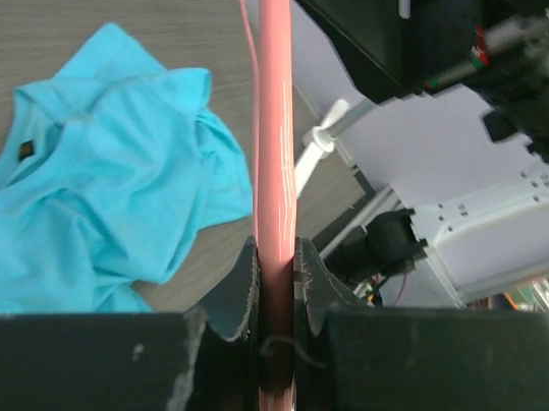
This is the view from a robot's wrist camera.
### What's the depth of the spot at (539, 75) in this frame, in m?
roughly 0.208 metres

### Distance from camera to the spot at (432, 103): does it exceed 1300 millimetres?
no

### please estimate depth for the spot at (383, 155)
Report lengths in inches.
roughly 34.8 inches

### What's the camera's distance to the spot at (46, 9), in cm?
roughly 49.5 centimetres

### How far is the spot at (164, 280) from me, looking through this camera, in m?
roughly 0.402 metres

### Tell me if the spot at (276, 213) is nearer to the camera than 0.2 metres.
yes

